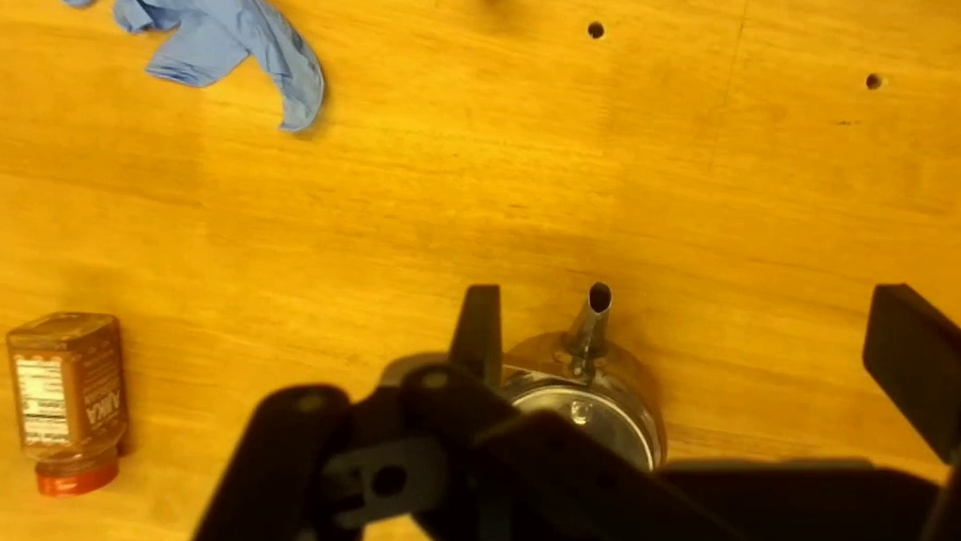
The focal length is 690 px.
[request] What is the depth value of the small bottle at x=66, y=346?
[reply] 0.405 m
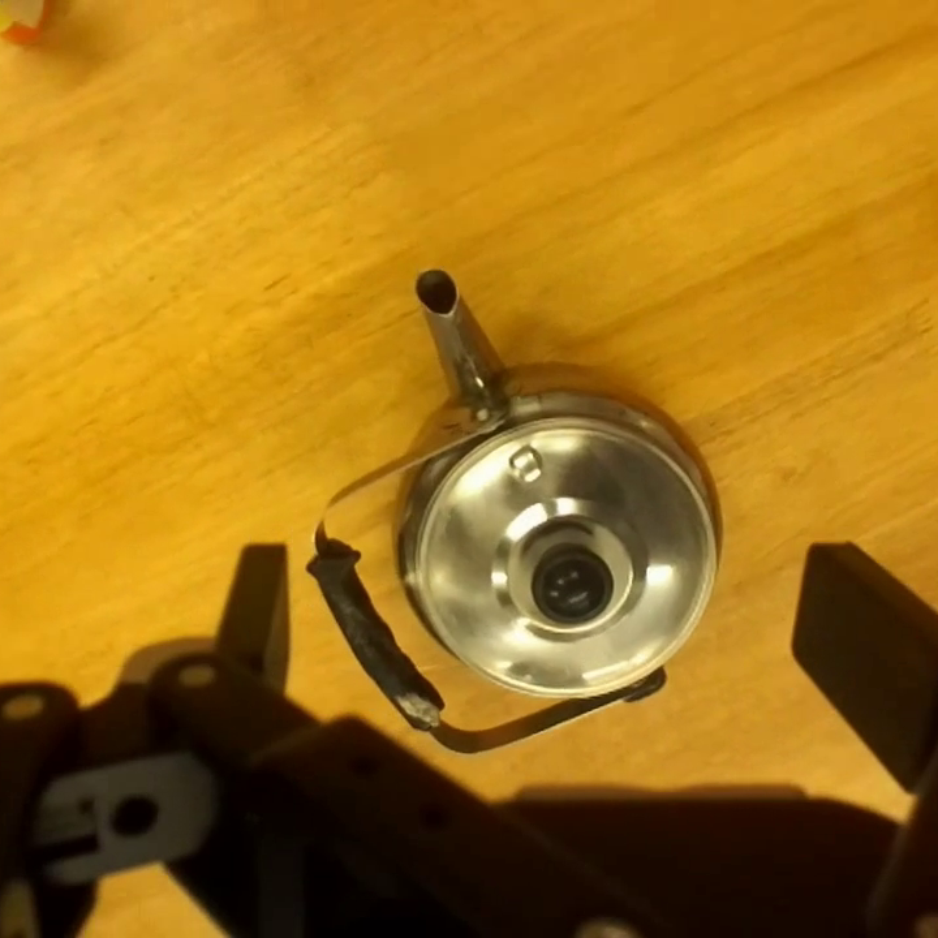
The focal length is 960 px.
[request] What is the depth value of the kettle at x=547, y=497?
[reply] 0.296 m
